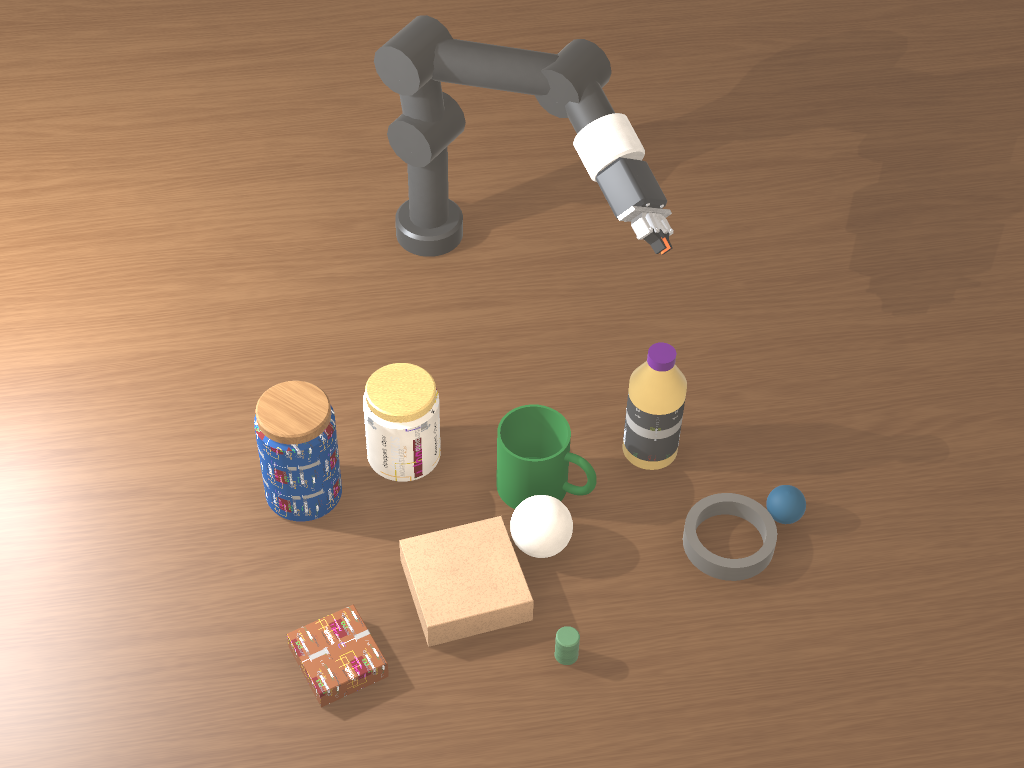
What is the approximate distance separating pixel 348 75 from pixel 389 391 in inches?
27.50

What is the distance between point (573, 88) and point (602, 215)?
281 mm

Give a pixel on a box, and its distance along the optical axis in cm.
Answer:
(337, 655), 164.2 cm

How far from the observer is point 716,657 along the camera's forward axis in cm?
167.8

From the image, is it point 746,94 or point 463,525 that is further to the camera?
point 746,94

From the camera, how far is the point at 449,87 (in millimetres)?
2274

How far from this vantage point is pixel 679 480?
71.97 inches

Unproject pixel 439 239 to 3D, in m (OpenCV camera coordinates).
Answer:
(-0.090, -0.179, 2.030)

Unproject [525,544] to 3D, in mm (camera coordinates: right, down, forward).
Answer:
(14, 168, 1719)

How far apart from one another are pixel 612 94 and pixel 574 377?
527 millimetres

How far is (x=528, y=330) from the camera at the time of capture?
1974 mm

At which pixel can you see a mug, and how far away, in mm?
(537, 442), 1821 mm

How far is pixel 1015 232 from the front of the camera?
6.892ft

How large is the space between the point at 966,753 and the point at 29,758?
916 millimetres

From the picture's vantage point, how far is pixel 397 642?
1684mm

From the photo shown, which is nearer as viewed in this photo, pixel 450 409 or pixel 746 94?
pixel 450 409

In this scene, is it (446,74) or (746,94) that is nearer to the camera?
(446,74)

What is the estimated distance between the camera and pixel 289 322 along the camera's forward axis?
1976 mm

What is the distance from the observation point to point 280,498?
5.746 ft
